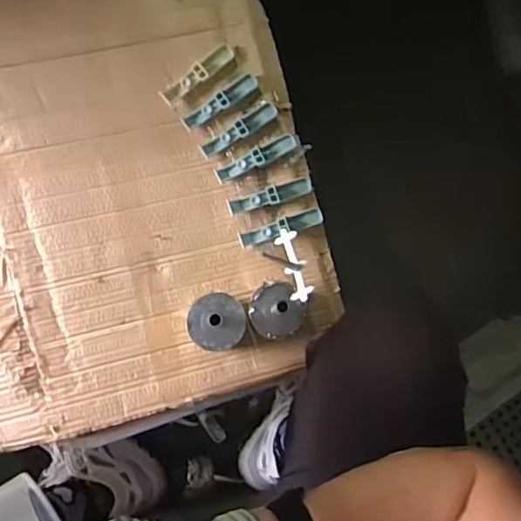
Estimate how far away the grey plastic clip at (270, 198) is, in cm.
62.9
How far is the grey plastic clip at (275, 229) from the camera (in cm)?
62.6
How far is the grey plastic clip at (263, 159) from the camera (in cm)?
62.9
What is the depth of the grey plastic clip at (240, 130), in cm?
62.9
